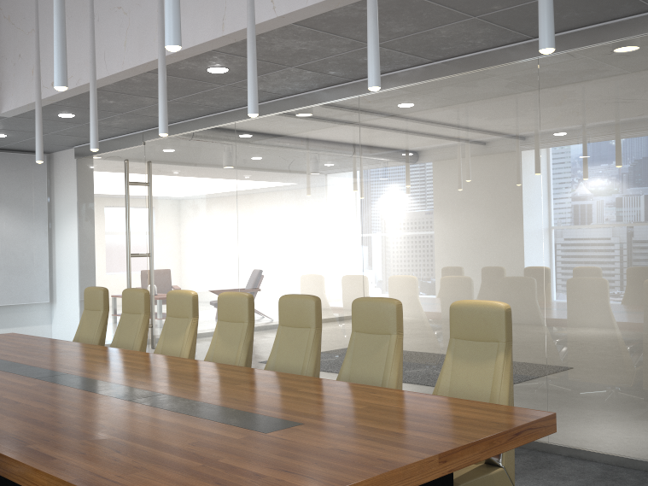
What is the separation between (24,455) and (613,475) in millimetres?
4451

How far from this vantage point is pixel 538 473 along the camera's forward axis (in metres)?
5.93

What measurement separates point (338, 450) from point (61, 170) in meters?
10.4

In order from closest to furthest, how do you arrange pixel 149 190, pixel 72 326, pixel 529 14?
pixel 529 14 → pixel 149 190 → pixel 72 326

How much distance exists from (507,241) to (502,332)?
2.02 meters

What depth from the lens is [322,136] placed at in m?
8.27

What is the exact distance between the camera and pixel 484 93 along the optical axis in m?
6.89

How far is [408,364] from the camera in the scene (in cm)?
751

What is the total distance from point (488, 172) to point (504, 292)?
1083 mm

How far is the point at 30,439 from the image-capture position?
139 inches

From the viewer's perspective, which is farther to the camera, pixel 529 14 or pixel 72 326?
pixel 72 326

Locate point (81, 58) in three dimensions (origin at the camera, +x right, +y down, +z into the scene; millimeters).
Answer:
(-2469, -1879, 7585)

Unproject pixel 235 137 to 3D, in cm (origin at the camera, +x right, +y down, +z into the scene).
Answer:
(-110, -131, 928)

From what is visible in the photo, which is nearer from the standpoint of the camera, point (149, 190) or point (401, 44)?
point (401, 44)

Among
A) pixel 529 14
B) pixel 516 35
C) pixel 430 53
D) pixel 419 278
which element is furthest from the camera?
pixel 419 278

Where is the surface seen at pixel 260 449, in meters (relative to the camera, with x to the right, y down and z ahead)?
(-0.28, 0.90, 3.31)

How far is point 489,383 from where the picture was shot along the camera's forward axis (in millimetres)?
4854

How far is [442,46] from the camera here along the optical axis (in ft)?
21.8

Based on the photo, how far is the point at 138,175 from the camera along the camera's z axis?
1077cm

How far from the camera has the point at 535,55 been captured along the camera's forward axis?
652 cm

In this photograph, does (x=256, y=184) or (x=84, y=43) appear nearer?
(x=84, y=43)

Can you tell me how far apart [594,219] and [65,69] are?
4294 millimetres

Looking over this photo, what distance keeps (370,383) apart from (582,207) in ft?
7.74
